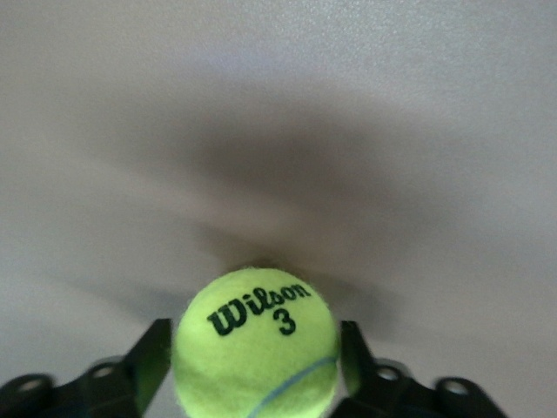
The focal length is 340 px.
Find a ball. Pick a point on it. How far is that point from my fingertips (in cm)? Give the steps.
Where the fingertips would meet: pixel (258, 333), depth ≈ 16.4 cm
Ball: pixel (256, 341), depth ≈ 10.7 cm
Forward = object depth - fingertip depth = 10.7 - 16.4 = -5.7 cm
Right of the fingertips ≈ 0.3 cm
Down from the fingertips ≈ -1.8 cm
Straight-line distance = √(forward² + right² + down²) = √((-5.7)² + 0.3² + (-1.8)²) = 6.0 cm
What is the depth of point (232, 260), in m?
0.16
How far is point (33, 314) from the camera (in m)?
0.19
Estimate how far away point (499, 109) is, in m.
0.12
